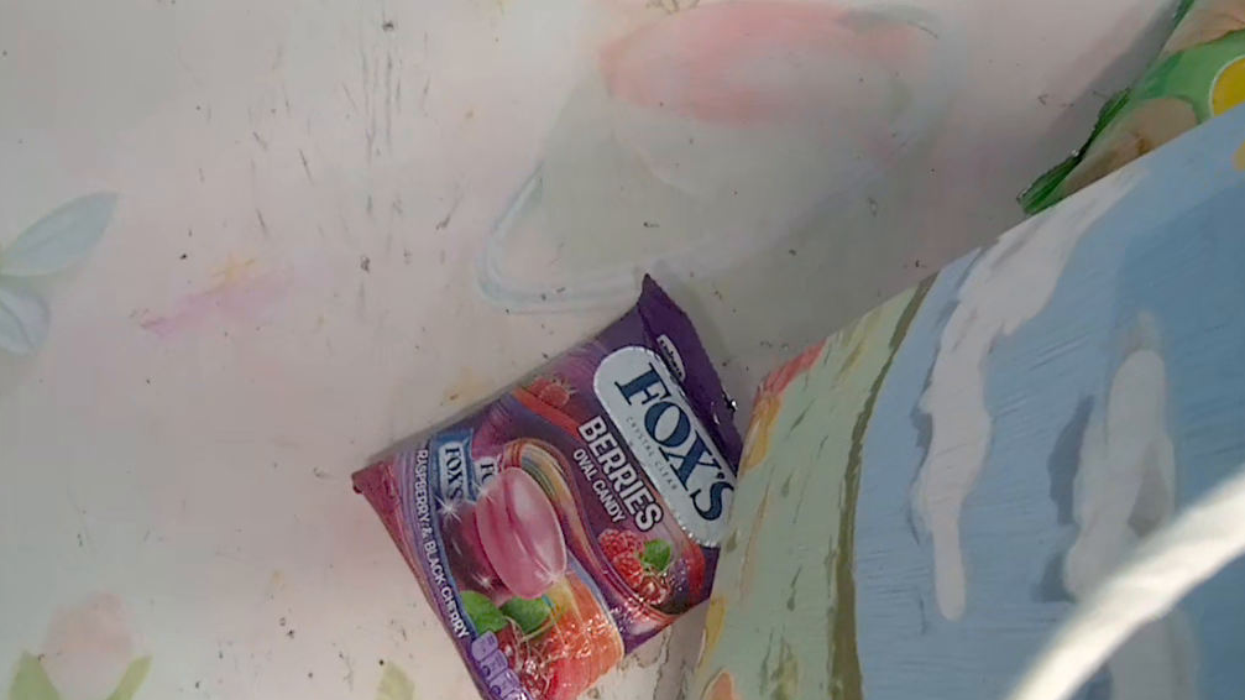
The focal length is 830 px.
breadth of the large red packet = 14 centimeters
